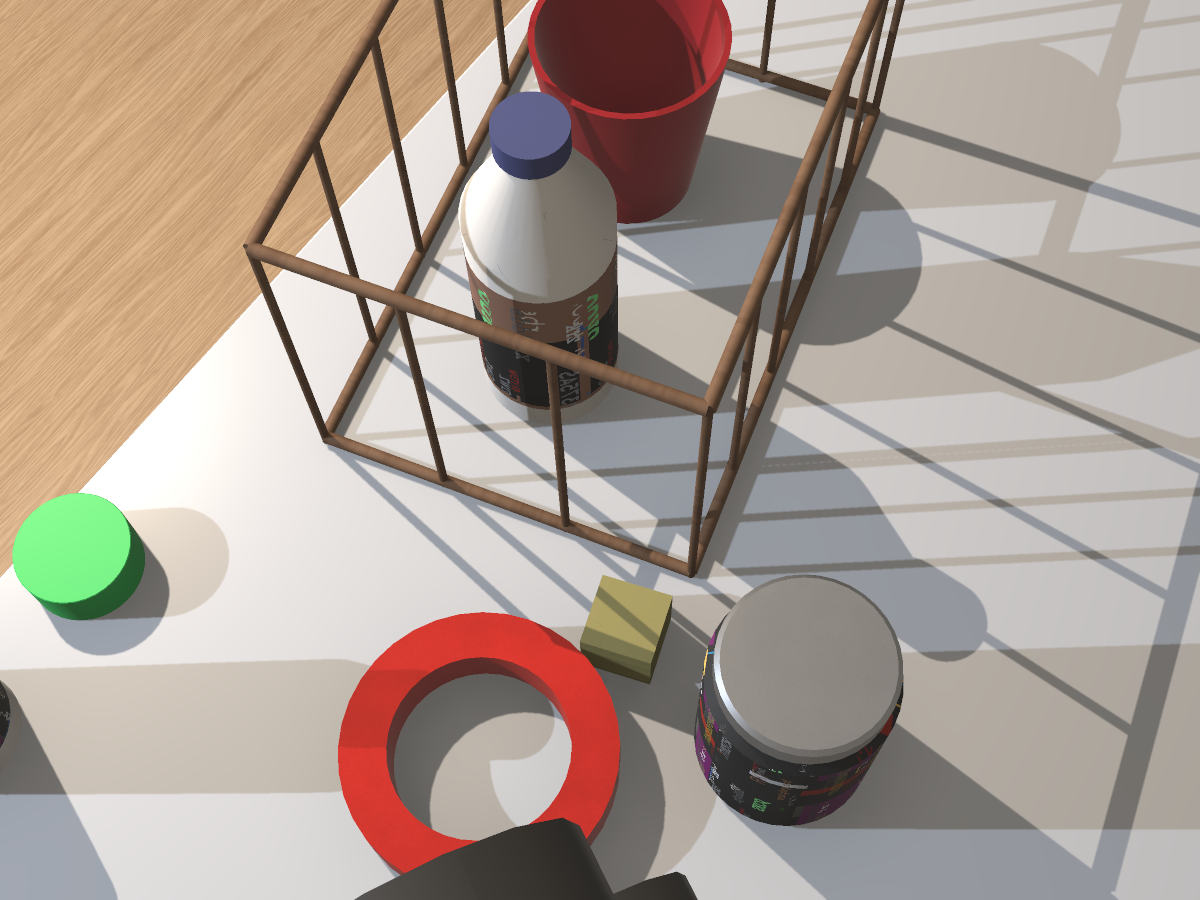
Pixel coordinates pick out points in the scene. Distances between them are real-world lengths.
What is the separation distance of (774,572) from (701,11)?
10.02 inches

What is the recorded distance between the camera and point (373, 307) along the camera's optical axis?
778mm

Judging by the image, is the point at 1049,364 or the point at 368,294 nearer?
the point at 368,294

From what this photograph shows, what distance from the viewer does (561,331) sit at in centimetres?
67.2

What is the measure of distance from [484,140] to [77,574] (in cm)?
29.2

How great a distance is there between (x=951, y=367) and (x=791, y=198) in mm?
195

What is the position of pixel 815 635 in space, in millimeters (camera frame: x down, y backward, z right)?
(67, -588, 78)

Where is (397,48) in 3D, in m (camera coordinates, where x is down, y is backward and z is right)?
(-0.431, -1.746, -0.217)

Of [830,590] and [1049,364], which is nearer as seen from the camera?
[830,590]

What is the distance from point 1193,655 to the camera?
2.301 ft

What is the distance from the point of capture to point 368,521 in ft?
2.40

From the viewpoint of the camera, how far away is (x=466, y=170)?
80.3cm

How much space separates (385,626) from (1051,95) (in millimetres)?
427

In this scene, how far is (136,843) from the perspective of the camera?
675 mm

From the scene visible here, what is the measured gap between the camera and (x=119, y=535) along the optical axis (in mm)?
706

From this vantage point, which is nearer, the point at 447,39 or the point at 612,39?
the point at 447,39

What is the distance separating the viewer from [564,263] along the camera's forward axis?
62.9 centimetres

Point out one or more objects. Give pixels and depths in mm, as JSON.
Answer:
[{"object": "cylinder", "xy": [79, 556], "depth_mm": 702}, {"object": "block", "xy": [626, 629], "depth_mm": 677}]
